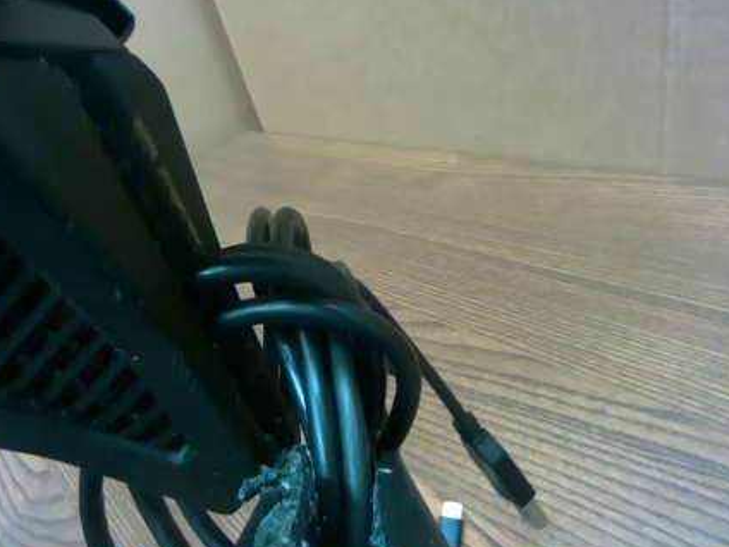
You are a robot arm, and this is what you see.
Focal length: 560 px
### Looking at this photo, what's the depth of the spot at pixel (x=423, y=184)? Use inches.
~25.4 in

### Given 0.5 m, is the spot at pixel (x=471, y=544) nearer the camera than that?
Yes

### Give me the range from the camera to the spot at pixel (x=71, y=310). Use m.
~0.083 m

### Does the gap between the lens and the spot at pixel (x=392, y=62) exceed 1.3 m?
No

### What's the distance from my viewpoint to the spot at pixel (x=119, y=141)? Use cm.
~9.2 cm

